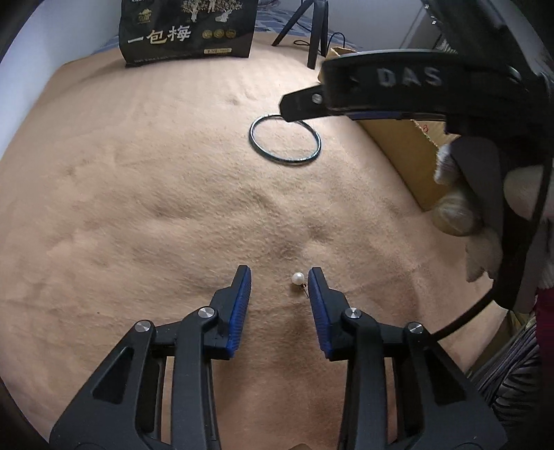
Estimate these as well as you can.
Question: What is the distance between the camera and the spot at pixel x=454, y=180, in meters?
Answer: The camera is 0.086 m from the spot at pixel x=454, y=180.

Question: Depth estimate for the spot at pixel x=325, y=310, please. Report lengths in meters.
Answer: The spot at pixel x=325, y=310 sits about 0.083 m away.

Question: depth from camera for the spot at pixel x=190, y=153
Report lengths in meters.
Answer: Around 0.166 m.

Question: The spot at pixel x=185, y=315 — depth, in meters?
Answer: 0.113 m.

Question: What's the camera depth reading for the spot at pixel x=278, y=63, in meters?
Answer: It's roughly 0.292 m from the lens.

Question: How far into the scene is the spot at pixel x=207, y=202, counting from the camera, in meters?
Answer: The camera is 0.149 m from the spot at pixel x=207, y=202.

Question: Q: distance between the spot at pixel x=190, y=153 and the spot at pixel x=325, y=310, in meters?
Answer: Around 0.157 m, point to point.

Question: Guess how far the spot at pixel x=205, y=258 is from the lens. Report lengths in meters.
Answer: Close to 0.132 m.

